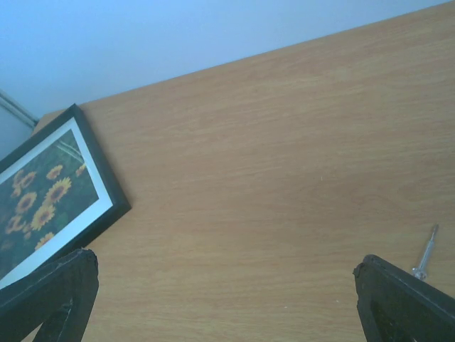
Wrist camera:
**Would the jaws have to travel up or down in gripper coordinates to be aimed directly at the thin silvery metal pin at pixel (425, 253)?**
down

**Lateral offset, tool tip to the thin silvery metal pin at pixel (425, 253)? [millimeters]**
213 millimeters right

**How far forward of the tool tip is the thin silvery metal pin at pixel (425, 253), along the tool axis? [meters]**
0.159 meters

